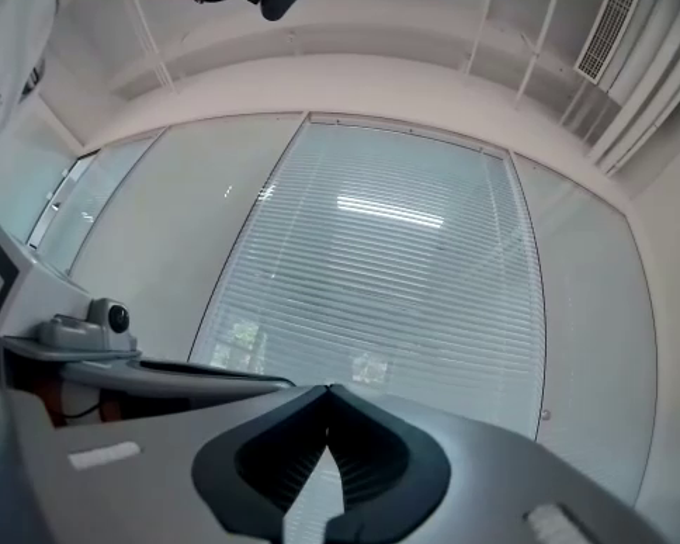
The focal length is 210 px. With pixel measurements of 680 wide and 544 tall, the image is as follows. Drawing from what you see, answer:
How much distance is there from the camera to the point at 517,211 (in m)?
0.759

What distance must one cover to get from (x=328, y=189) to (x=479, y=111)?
123.1cm

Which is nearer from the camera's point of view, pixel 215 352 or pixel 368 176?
pixel 215 352

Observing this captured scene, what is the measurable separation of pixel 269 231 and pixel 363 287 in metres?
0.391

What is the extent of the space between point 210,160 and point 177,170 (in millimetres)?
213

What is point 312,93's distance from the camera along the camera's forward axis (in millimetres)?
1125

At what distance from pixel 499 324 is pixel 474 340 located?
0.114 meters

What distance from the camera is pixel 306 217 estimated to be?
2.466 feet

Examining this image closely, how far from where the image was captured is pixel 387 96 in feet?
3.585

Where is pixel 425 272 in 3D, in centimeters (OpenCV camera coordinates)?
(27.3, -0.1, 65.8)

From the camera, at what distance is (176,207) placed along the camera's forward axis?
81.0 centimetres

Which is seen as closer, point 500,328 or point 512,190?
point 500,328

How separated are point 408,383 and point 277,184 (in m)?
0.853

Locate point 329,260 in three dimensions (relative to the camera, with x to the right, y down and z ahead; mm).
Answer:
(-34, -37, 680)

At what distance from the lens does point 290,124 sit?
998 millimetres

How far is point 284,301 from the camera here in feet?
2.067

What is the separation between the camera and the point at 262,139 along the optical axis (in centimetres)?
95.5

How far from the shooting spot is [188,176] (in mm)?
888

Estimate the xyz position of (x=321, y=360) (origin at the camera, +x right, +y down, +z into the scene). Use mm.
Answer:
(-51, 244, 554)

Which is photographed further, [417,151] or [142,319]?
[417,151]

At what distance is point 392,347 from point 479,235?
53.1 cm
